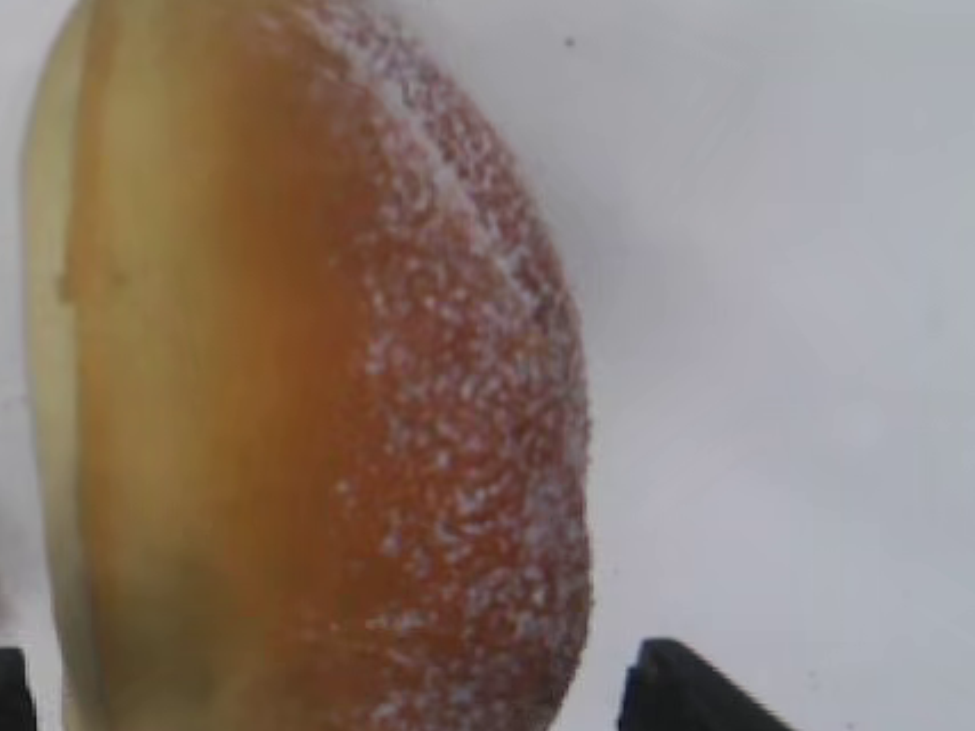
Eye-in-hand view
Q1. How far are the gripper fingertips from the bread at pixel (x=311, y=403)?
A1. 3.9 centimetres

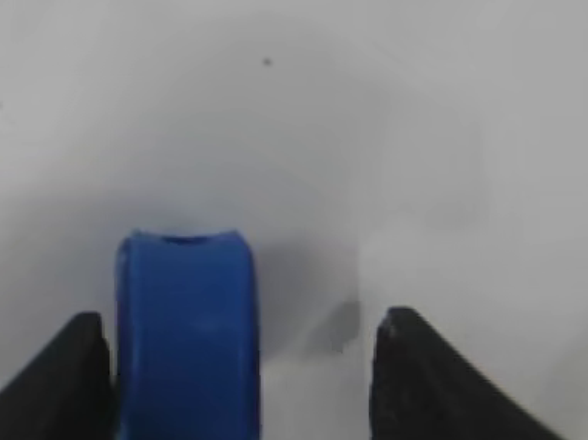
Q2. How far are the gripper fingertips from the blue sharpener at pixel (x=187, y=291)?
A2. 1.9 centimetres

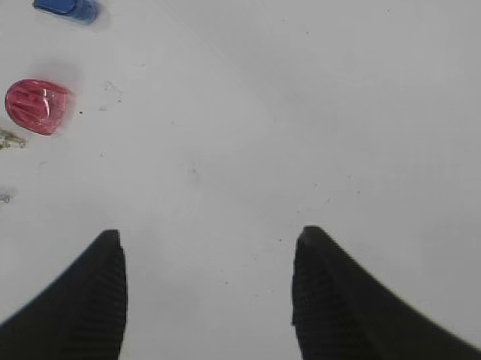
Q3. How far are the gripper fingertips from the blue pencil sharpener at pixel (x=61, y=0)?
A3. 25.6 centimetres

